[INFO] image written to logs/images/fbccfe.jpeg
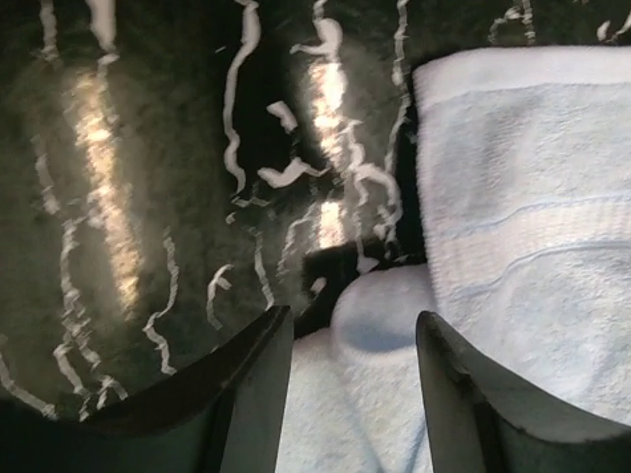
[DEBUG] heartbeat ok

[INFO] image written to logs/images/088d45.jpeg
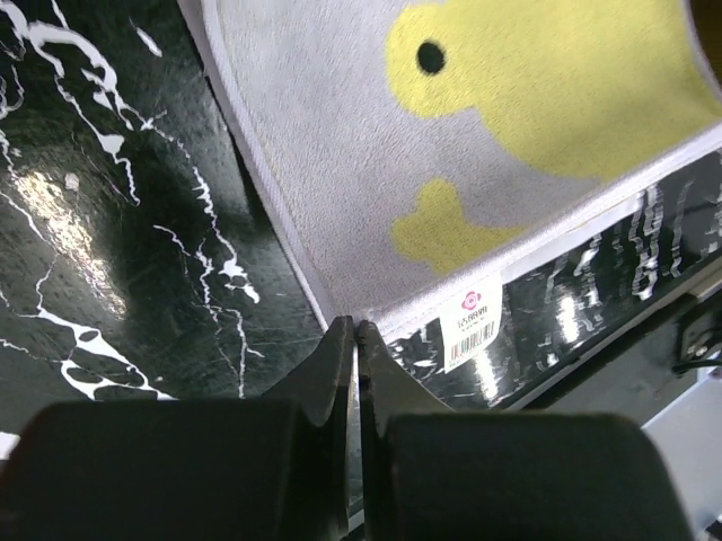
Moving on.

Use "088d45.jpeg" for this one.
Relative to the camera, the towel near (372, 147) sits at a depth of 19.2 centimetres.
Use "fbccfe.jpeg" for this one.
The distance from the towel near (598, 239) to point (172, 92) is 18.4 centimetres.
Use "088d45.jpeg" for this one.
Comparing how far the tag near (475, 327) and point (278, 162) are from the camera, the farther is the tag near (475, 327).
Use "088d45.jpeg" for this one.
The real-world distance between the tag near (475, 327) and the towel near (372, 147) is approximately 14.6 centimetres.
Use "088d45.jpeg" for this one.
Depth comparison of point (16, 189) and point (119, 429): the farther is point (16, 189).
